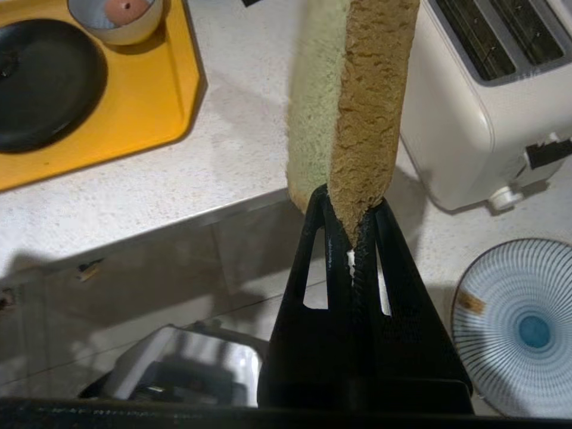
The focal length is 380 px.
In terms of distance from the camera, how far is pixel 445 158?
34.3cm

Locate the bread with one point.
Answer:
[344,101]

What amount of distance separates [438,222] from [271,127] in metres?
0.235

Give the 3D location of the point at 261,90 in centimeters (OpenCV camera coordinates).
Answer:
(-3.3, -16.6, 51.3)

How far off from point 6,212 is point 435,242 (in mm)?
520

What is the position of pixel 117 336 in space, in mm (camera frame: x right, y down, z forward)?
(-555, 405, 1293)

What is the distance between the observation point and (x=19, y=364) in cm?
131.7

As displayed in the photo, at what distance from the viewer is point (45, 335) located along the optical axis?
1.340 m

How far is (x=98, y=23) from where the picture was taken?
1.754 ft

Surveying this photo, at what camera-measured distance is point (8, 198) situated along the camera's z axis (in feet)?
1.633

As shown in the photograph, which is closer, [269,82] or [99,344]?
[269,82]

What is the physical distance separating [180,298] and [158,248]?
207 millimetres

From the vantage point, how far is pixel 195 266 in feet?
4.424

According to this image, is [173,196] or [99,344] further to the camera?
[99,344]

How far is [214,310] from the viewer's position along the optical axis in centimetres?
127.4

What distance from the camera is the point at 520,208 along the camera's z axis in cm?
42.1

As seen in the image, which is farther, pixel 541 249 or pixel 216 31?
pixel 216 31

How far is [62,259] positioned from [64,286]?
1.087 m
